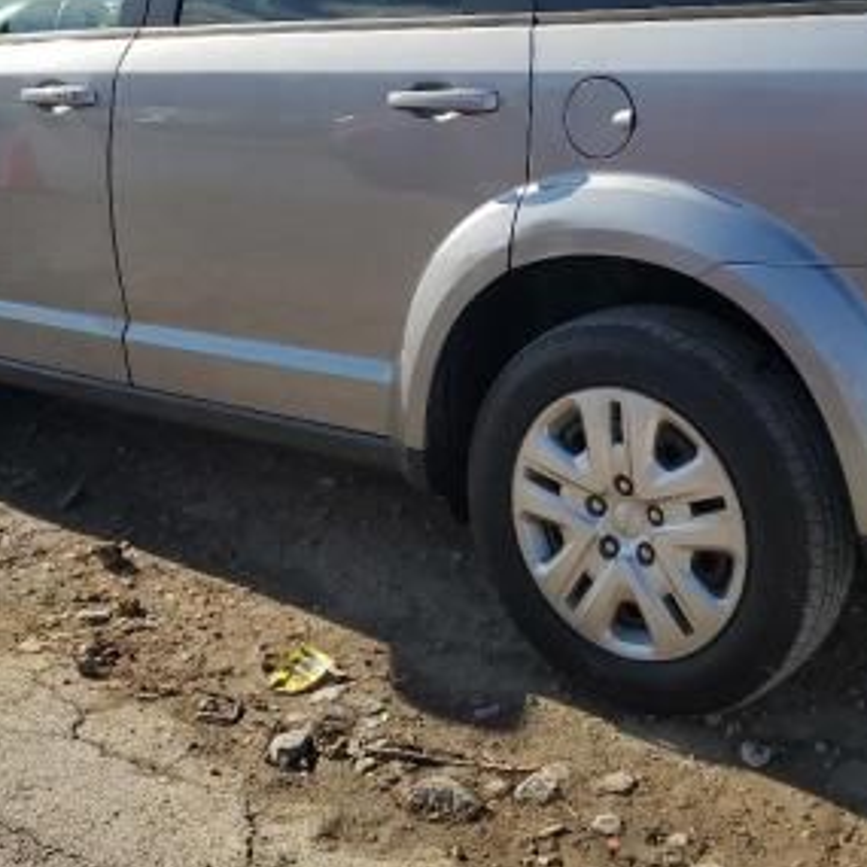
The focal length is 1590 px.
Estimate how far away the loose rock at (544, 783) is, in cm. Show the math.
Edges: (514, 799), (569, 772)
Physical span: about 11.3 cm
Span in pixels = sqrt((569 - 514)^2 + (799 - 772)^2) = 61 px
Distance from the camera = focal length * physical span / span in pixels = 1590 * 11.3 / 61 = 294.5 cm
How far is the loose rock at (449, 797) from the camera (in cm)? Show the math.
Edges: (404, 793), (485, 806)
Physical span: about 14.8 cm
Span in pixels = sqrt((485 - 404)^2 + (806 - 793)^2) = 82 px
Distance from the camera = focal length * physical span / span in pixels = 1590 * 14.8 / 82 = 287.0 cm
